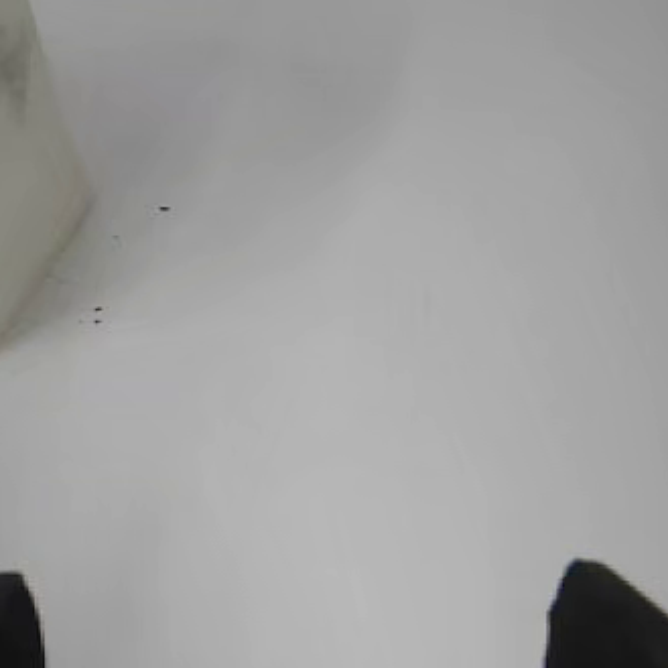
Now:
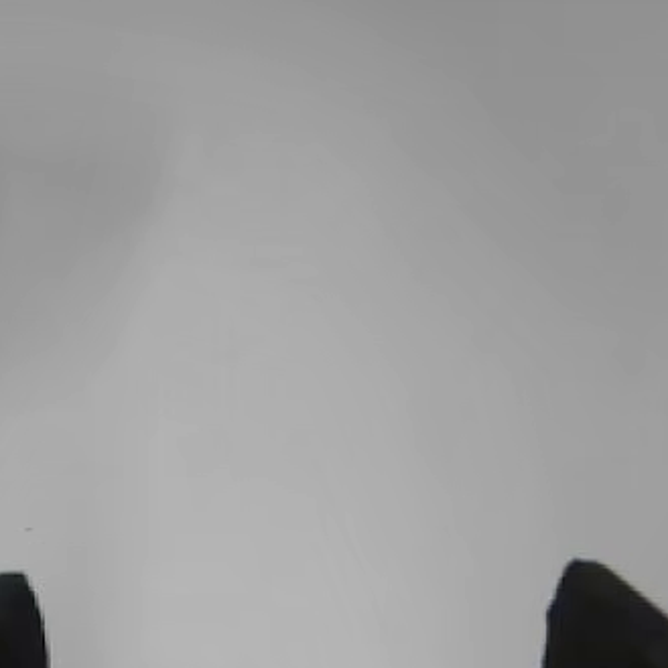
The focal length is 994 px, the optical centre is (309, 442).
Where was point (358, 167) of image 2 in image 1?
[603, 121]
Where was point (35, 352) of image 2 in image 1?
[234, 254]
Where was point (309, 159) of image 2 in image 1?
[552, 104]
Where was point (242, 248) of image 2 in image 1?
[462, 187]
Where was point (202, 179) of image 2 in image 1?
[434, 106]
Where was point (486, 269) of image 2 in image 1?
out of view
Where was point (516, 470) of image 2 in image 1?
out of view
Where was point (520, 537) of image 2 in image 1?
out of view
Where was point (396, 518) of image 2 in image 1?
[567, 502]
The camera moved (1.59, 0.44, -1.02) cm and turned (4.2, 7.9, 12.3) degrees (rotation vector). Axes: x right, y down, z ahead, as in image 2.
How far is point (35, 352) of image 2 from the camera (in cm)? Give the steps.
Same point in image 1: (234, 254)
Lens distortion: small
Corrected for the turn = (234, 254) rotated by (-4.2, -7.9, -12.3) degrees = (65, 360)
Disparity in x = 65 − 35 = 30 px
Pixels from centre = 65 − 309 = -244 px
Depth = (focal length × move right − pixels from centre × move ahead) ÷ disparity = (994 × 1.59 − (-244) × (-1.02)) ÷ 30 = (1580.46 − 248.88) ÷ 30 = 1331.58 ÷ 30 = 44.4 cm
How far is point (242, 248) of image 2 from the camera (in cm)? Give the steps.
Same point in image 1: (462, 187)
Lens distortion: small
Corrected for the turn = (462, 187) rotated by (-4.2, -7.9, -12.3) degrees = (275, 253)
Disparity in x = 275 − 242 = 33 px
Pixels from centre = 275 − 309 = -34 px
Depth = (focal length × move right − pixels from centre × move ahead) ÷ disparity = (994 × 1.59 − (-34) × (-1.02)) ÷ 33 = (1580.46 − 34.68) ÷ 33 = 1545.78 ÷ 33 = 46.8 cm
